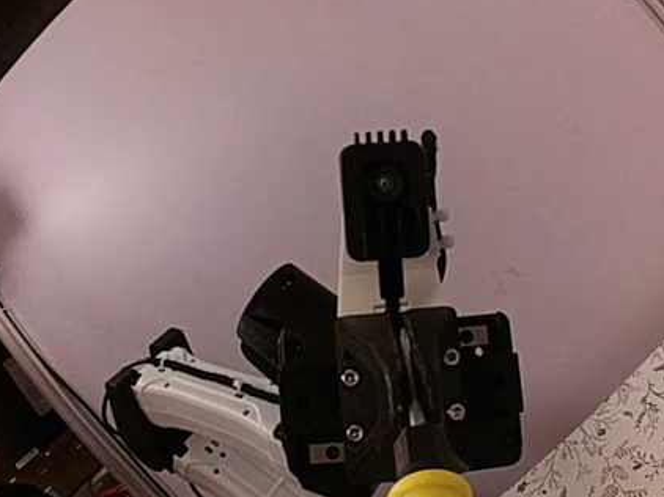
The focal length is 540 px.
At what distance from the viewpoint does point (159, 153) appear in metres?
0.695

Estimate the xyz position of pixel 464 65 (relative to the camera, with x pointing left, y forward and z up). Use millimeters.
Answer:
(-171, 669, 244)

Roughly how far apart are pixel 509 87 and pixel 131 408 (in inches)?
23.19

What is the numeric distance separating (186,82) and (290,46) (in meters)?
0.148

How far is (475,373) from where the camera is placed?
227 mm

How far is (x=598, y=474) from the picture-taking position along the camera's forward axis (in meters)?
0.498

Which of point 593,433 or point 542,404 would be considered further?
point 542,404

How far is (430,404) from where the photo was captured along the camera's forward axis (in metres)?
0.139

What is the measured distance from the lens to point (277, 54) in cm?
68.3

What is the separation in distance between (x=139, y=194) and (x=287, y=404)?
55.0cm

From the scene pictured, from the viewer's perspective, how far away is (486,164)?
26.39 inches

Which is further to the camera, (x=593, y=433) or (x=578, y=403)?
(x=578, y=403)

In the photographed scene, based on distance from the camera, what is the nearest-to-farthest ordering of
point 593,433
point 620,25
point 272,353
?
point 272,353 < point 593,433 < point 620,25

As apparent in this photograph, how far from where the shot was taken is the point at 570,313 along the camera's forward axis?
0.666m

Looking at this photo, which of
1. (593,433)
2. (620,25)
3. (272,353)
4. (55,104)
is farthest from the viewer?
(55,104)

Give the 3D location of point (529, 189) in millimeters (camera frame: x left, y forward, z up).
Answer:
(-257, 668, 79)

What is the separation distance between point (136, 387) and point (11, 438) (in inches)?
21.56

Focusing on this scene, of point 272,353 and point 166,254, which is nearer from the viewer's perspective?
point 272,353

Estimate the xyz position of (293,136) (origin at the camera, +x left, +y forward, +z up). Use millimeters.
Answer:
(51, 685, 145)

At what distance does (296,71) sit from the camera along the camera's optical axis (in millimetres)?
682

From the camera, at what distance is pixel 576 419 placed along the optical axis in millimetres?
664

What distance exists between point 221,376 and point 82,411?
0.404 metres

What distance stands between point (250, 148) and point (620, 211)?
50.5cm
